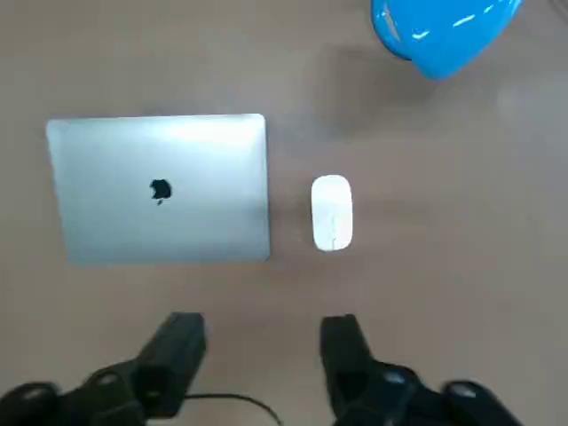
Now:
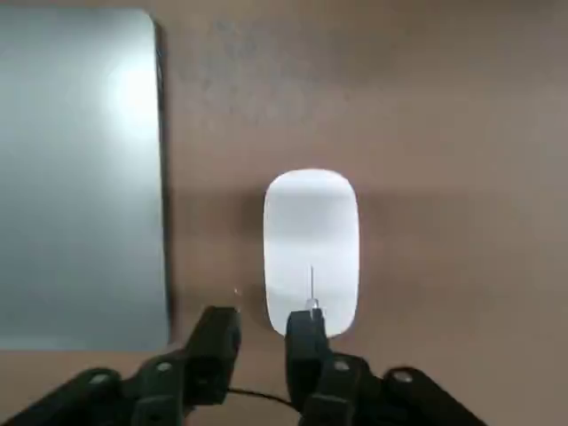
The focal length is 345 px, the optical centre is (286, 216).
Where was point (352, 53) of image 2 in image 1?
[347, 126]
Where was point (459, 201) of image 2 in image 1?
[397, 188]
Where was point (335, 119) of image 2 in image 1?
[340, 154]
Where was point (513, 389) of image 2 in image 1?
[429, 276]
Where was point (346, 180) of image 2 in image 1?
[346, 181]
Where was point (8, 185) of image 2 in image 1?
[201, 189]
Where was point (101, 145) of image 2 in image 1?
[241, 170]
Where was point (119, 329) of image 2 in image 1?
[247, 252]
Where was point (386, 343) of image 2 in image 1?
[368, 256]
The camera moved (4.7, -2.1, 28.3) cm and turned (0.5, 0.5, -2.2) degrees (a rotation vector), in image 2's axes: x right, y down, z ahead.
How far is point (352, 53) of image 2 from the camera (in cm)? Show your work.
Same point in image 1: (347, 126)
Lens distortion: small
Corrected for the turn = (347, 126) rotated by (-0.5, -0.5, 2.2) degrees = (347, 132)
Disparity in y = 132 − 53 = 79 px
Pixels from centre = 132 − 216 = -84 px
Depth = (focal length × move down − pixels from centre × move ahead) ÷ disparity = (345 × (-2.1) − (-84) × 28.3) ÷ 79 = (-724.5 − (-2377.2)) ÷ 79 = 1652.7 ÷ 79 = 20.9 cm
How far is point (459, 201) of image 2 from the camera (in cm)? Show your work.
Same point in image 1: (397, 188)
Lens distortion: small
Corrected for the turn = (397, 188) rotated by (-0.5, -0.5, 2.2) degrees = (395, 195)
Disparity in x = 395 − 459 = -64 px
Pixels from centre = 395 − 286 = 109 px
Depth = (focal length × move right − pixels from centre × move ahead) ÷ disparity = (345 × 4.7 − 109 × 28.3) ÷ (-64) = (1621.5 − 3084.7) ÷ (-64) = -1463.2 ÷ (-64) = 22.9 cm
